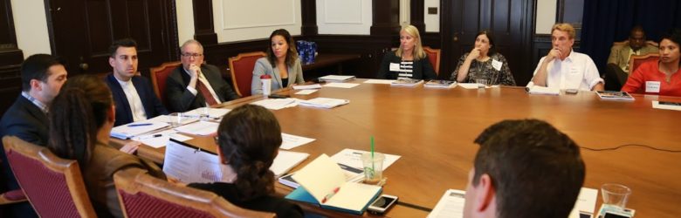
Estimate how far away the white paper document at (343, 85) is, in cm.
403.9
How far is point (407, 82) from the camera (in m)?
4.012
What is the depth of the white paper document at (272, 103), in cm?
332.4
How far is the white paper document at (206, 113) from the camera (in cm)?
306.1
